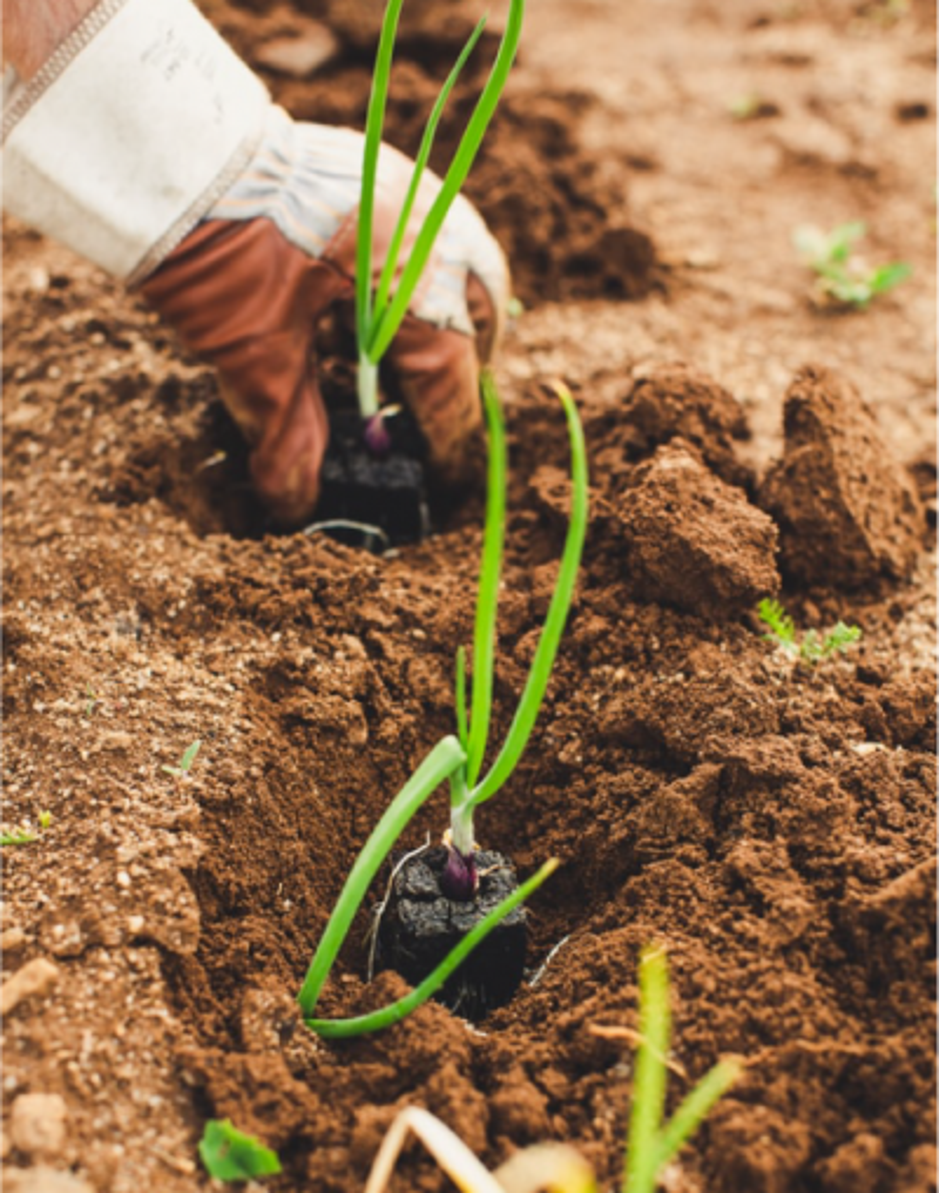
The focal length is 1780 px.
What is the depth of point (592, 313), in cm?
75.8
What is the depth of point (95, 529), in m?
0.61
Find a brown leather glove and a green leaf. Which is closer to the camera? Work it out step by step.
Brown leather glove: pixel (311, 273), depth ≈ 60.6 cm
Green leaf: pixel (555, 614), depth ≈ 45.4 cm
Comparison: 45.4 < 60.6
Answer: green leaf
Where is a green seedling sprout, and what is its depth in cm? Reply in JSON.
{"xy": [463, 745], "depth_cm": 48.4}
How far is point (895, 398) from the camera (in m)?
0.72
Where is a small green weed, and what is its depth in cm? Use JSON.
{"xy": [846, 266], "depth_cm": 79.6}
